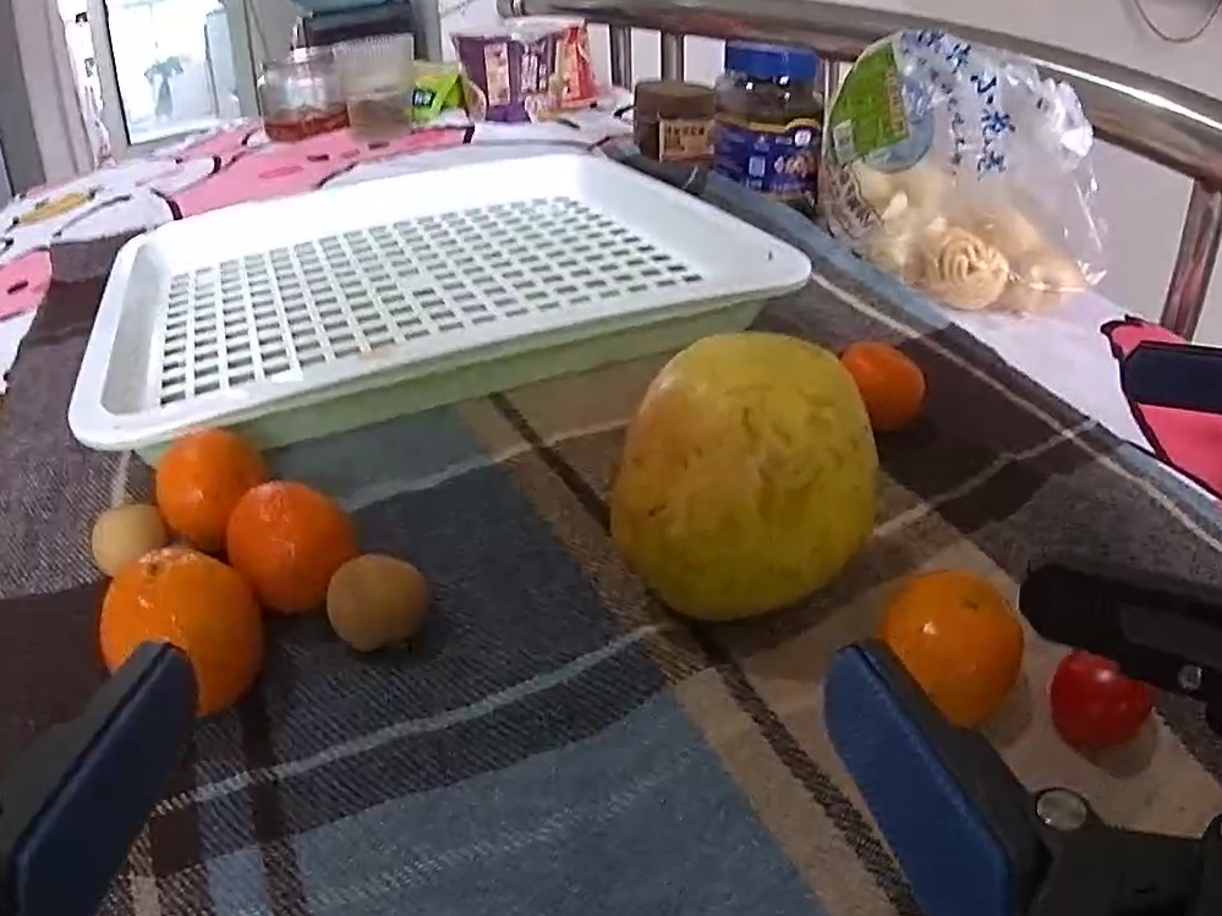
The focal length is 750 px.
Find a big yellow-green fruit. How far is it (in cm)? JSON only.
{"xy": [741, 500], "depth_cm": 16.7}
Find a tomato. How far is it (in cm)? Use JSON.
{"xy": [1102, 709], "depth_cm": 13.2}
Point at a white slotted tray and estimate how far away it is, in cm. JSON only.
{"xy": [348, 307], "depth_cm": 36.2}
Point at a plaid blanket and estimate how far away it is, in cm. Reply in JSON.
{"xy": [552, 887], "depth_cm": 13.8}
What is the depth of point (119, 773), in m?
0.08
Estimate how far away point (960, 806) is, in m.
0.07
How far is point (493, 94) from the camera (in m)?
0.76
